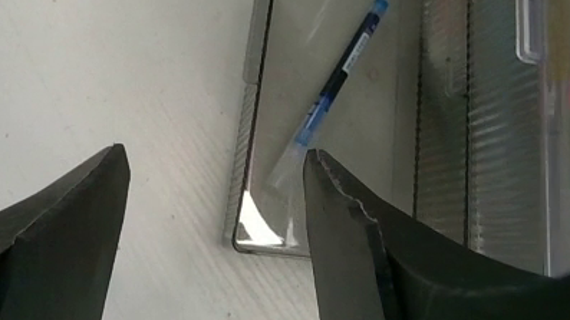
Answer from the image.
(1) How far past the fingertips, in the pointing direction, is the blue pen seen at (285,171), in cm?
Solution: 10.0 centimeters.
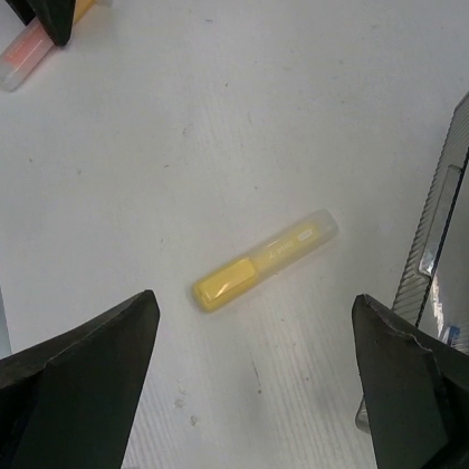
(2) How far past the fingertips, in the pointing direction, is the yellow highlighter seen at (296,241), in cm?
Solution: 13.1 centimeters.
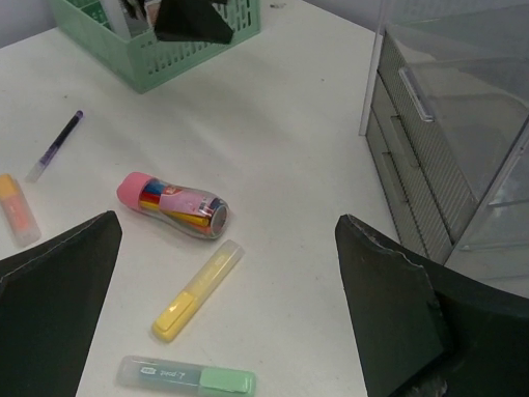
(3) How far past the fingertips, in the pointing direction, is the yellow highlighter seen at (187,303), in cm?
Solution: 6.8 centimeters.
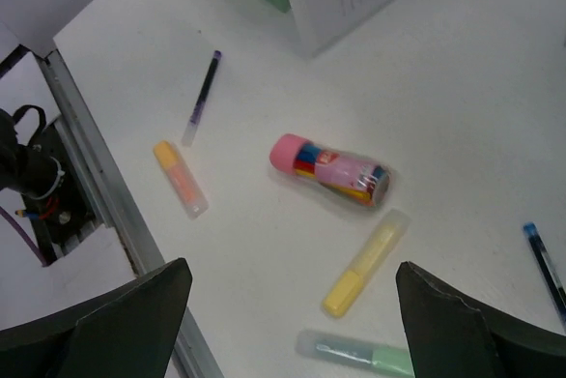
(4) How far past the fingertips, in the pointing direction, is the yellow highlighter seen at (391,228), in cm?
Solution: 15.0 centimeters.
